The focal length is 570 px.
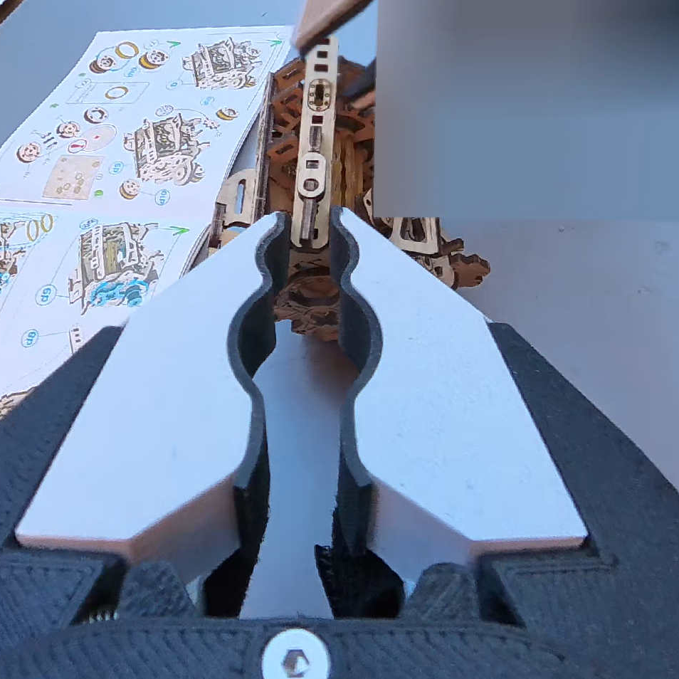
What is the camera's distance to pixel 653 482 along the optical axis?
7.4 cm

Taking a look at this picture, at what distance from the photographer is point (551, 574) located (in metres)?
0.066

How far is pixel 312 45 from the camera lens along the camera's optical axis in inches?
5.65

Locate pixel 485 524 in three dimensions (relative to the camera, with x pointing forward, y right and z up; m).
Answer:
(0.070, 0.016, -0.020)

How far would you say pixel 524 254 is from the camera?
0.221 meters

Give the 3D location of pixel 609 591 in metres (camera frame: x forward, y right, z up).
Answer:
(0.065, 0.028, -0.025)

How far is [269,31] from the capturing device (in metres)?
0.319

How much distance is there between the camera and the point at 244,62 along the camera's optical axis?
0.307 metres

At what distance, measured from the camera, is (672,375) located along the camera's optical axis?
0.191 m

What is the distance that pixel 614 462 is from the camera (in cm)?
7.6

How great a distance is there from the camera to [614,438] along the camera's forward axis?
8.0 cm
